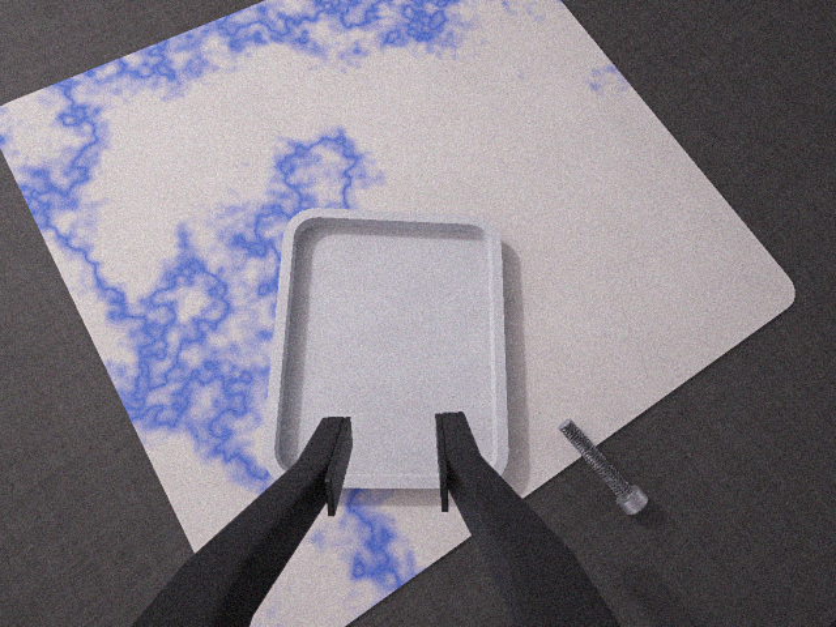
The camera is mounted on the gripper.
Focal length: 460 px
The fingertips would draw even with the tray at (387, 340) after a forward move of 9 centimeters.
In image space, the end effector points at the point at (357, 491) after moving down.
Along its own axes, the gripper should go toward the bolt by 9 centimeters to the right and 5 centimeters down.
